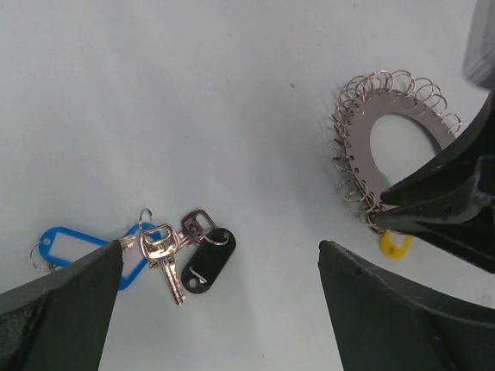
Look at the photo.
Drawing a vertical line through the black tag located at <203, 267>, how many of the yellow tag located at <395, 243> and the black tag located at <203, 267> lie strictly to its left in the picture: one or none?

none

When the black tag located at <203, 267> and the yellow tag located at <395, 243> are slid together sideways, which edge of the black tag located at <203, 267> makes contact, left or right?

right

